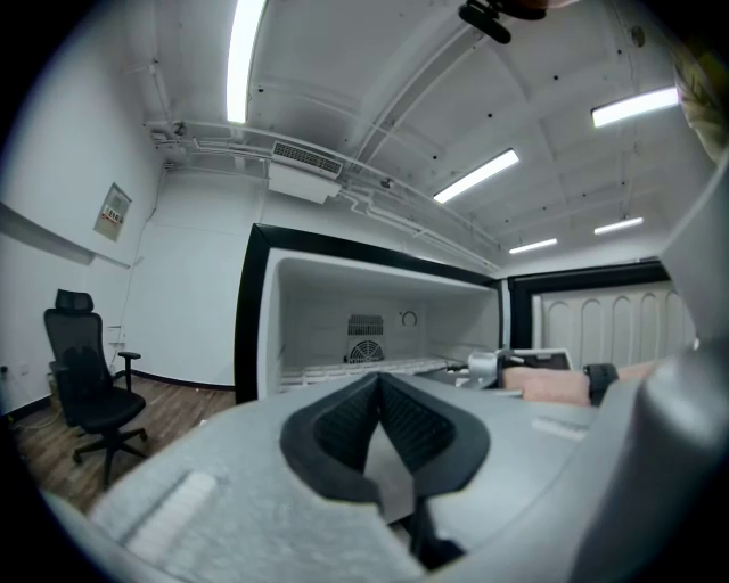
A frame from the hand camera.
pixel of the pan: can't see any pan
pixel of the open fridge: (377,323)
the spot at (305,411) distance from viewpoint: 0.06 m
